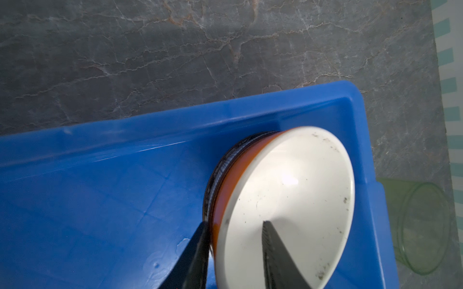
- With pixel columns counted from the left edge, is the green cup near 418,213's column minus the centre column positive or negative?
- Positive.
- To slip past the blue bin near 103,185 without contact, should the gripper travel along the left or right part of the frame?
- Right.
